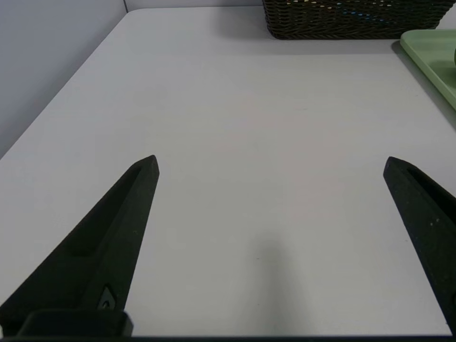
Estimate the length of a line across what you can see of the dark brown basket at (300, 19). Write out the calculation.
True span: about 23.6 cm
Edges: (266, 19), (440, 19)
Apparent span = 440 - 266 = 174 px
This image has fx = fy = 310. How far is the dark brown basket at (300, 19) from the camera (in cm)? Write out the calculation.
Depth = focal length * true span / apparent span = 310 * 23.6 / 174 = 42.0 cm
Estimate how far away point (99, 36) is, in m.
0.47
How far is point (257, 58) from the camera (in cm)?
40.2
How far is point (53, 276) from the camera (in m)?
0.07
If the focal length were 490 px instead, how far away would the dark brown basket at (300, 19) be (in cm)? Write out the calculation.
Depth = focal length * true span / apparent span = 490 * 23.6 / 174 = 66.5 cm
